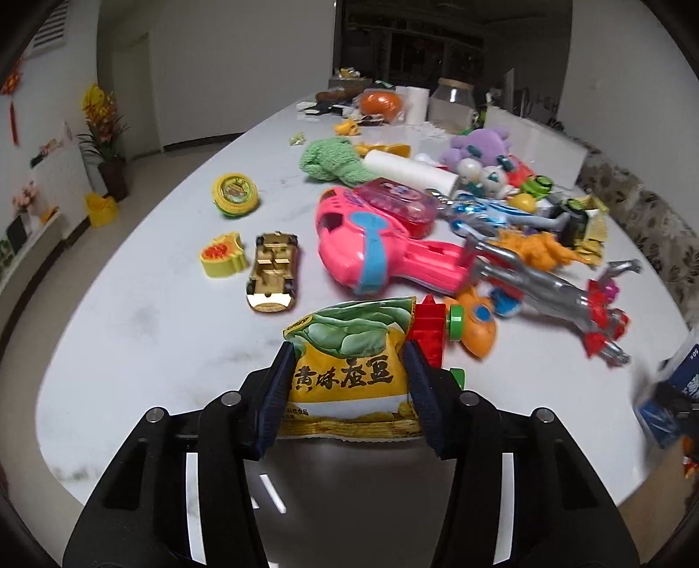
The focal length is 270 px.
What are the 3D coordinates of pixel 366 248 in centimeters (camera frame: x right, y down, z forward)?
(0.8, -1.9, 14.5)

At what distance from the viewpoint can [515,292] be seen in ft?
0.470

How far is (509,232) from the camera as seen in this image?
18.7 centimetres

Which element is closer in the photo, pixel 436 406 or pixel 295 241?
pixel 436 406

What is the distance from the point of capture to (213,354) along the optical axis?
0.134 m

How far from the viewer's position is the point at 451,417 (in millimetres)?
70

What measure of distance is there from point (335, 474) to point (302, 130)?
55.2 centimetres

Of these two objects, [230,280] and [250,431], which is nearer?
[250,431]

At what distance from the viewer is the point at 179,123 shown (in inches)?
98.49

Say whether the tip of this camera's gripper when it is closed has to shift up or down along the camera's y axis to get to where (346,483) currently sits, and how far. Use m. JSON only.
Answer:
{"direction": "down", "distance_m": 0.052}

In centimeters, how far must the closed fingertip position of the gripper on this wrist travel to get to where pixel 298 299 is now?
5.5

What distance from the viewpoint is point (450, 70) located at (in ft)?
12.111

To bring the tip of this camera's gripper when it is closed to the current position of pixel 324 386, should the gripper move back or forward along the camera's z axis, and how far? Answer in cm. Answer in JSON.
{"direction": "back", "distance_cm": 3.0}

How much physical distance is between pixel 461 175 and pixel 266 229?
0.744 feet

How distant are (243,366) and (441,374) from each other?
10.0 centimetres

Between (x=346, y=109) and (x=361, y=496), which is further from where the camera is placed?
(x=346, y=109)

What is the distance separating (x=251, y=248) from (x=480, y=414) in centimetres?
19.0

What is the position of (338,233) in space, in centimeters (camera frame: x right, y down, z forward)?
(-0.7, -3.0, 15.5)

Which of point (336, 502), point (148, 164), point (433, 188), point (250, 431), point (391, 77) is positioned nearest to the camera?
point (250, 431)

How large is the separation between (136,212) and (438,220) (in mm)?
2392

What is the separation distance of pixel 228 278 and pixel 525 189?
1.099 ft

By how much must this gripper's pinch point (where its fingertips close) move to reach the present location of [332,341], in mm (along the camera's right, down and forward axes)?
(-8, -10, -17)

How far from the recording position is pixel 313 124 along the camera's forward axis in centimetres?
51.7

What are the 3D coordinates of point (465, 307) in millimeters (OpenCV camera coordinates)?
(66, 14, 146)

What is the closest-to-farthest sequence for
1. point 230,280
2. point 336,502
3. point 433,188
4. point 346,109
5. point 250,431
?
point 250,431 < point 336,502 < point 230,280 < point 433,188 < point 346,109

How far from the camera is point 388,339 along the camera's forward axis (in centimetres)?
11.1

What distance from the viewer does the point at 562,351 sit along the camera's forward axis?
144 mm
